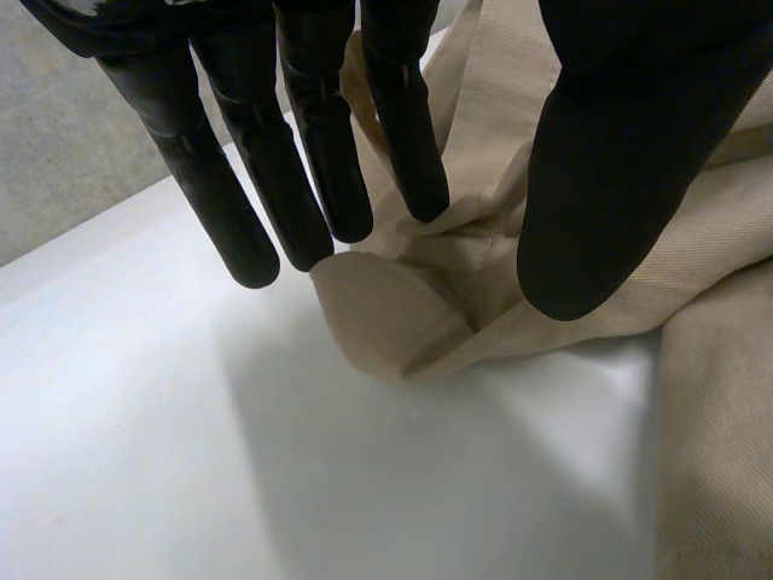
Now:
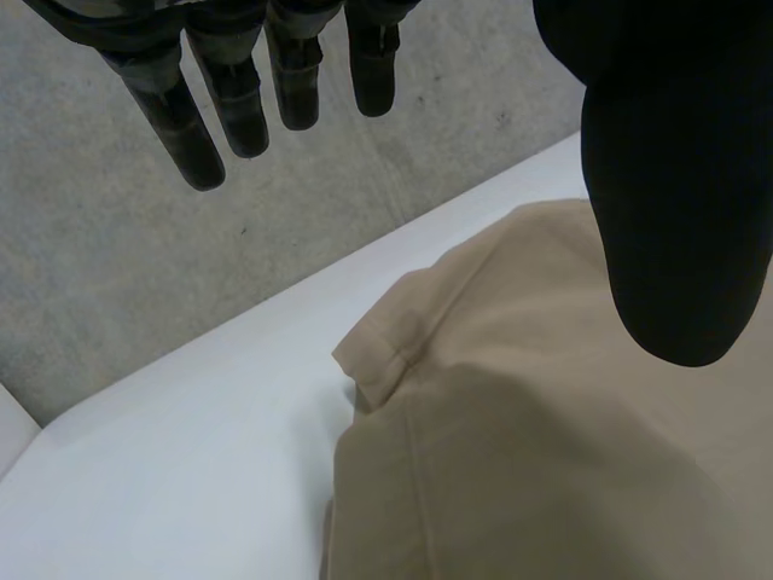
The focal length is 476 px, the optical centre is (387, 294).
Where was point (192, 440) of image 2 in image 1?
[133, 310]
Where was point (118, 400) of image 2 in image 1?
[17, 280]
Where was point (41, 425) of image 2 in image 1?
out of view
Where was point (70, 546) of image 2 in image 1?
out of view
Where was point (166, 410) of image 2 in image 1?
[86, 281]
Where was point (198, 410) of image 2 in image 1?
[134, 276]
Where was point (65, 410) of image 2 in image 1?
out of view
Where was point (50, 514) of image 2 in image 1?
out of view
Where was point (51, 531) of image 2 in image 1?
out of view
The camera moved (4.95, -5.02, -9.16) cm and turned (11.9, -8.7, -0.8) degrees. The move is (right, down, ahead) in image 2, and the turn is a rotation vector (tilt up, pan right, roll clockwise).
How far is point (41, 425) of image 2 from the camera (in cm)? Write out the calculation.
In image 1: out of view, so can't triangulate
Estimated depth ≈ 62.3 cm
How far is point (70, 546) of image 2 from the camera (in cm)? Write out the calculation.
In image 1: out of view, so can't triangulate
Estimated depth ≈ 30.8 cm
